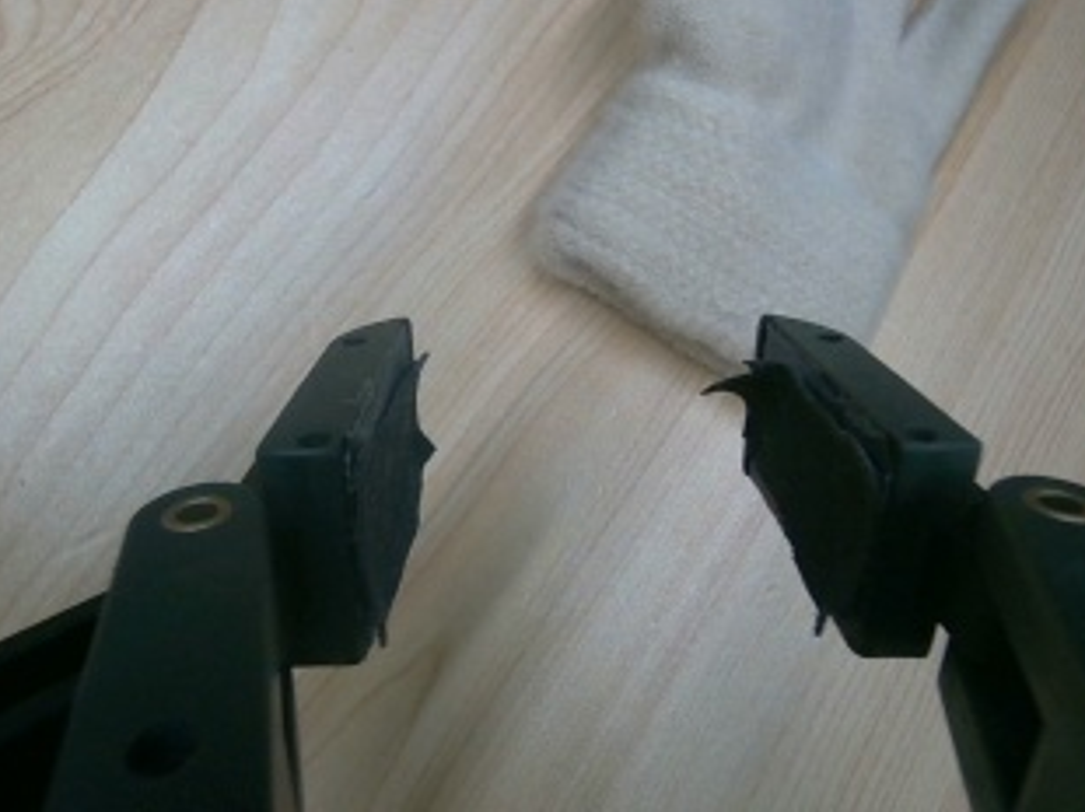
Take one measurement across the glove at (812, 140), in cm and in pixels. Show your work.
True size ≈ 8.2 cm
Endpoints: (645, 63), (930, 195)
Apparent size = sqrt((930 - 645)^2 + (195 - 63)^2) = 314 px
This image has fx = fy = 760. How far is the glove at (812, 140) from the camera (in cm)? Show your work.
Depth = focal length * true size / apparent size = 760 * 8.2 / 314 = 19.8 cm
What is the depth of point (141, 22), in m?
0.168
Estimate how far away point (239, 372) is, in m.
0.152
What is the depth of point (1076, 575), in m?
0.062
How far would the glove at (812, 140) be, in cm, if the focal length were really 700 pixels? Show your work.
Depth = focal length * true size / apparent size = 700 * 8.2 / 314 = 18.3 cm
